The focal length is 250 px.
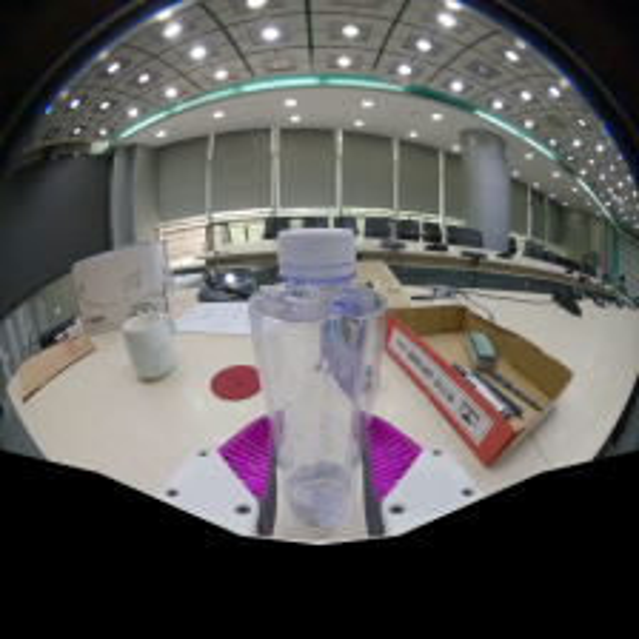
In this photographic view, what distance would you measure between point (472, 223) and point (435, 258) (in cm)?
307.9

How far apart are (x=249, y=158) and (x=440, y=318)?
524.2cm

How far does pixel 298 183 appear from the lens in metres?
4.646

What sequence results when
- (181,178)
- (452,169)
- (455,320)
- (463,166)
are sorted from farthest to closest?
(452,169)
(181,178)
(463,166)
(455,320)

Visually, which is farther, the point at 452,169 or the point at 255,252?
the point at 452,169

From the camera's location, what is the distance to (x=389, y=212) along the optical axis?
17.137 ft

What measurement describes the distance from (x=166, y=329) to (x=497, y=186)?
16.493 ft

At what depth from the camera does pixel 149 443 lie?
235 millimetres

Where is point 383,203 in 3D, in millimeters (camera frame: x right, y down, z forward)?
(1424, -2597, 5134)

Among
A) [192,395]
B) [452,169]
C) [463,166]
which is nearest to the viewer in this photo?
[192,395]

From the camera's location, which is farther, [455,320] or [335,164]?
[335,164]

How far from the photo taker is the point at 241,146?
4.057 metres

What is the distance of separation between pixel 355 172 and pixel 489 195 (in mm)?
2887

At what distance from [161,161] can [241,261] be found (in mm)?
4567

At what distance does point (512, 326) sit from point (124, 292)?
1089 mm

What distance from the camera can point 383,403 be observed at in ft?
1.103

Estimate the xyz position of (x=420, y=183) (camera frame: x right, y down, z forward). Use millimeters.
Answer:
(2412, -3246, 5049)

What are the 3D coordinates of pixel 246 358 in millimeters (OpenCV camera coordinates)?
(-138, 74, 444)

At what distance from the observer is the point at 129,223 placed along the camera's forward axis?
3272 mm

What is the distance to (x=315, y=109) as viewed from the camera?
3186 mm

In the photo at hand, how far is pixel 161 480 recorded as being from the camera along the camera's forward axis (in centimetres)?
18.8

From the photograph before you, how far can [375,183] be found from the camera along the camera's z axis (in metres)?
4.922

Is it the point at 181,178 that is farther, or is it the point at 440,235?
the point at 440,235
